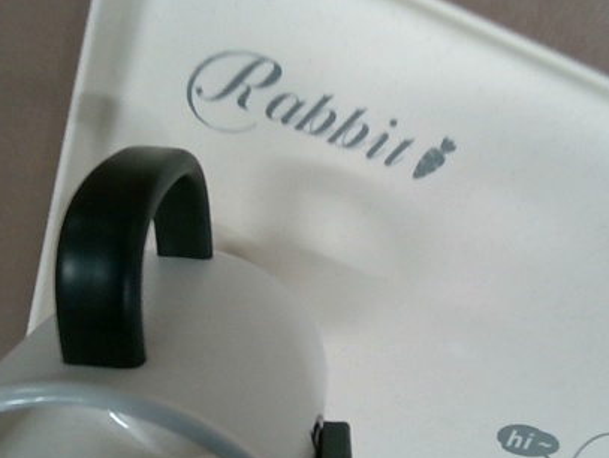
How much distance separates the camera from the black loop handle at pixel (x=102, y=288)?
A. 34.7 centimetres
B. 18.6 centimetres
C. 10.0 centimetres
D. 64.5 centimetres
C
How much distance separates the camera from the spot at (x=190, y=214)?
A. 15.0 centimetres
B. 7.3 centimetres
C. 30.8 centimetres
A
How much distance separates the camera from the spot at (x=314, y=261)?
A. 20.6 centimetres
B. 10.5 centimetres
A
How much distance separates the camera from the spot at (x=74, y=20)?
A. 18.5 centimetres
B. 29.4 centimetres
A
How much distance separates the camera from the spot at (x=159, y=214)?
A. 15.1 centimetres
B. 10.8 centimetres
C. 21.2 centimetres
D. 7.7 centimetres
A
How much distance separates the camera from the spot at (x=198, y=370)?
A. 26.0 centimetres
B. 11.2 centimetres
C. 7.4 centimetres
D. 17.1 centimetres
B
